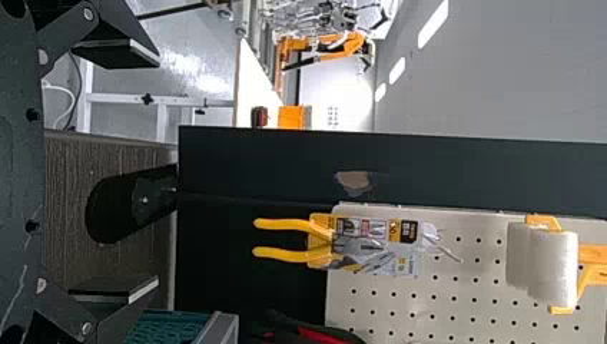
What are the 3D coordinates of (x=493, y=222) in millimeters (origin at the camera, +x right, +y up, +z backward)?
(275, -76, -447)

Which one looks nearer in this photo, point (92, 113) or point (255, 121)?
point (255, 121)

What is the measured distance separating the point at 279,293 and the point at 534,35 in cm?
275.0

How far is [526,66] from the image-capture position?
2.31 m

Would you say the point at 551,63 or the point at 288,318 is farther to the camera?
the point at 551,63

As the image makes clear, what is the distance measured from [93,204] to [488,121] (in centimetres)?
303.5

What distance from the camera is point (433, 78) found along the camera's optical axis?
13.273 ft

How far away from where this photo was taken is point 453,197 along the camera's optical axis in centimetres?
48.6

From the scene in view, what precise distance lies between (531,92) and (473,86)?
83.4cm

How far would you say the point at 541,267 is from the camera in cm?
32.5

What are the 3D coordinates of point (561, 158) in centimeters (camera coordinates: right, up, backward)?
(39.9, 1.9, -47.4)

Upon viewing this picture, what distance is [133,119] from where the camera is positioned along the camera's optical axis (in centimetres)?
165.6

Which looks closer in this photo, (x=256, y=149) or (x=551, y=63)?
(x=256, y=149)

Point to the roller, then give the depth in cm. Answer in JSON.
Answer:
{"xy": [556, 265], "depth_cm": 31.6}

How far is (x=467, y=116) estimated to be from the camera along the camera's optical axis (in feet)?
10.07

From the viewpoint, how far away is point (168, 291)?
531mm

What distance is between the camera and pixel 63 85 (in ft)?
4.05

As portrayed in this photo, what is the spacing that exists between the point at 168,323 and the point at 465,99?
3415 mm
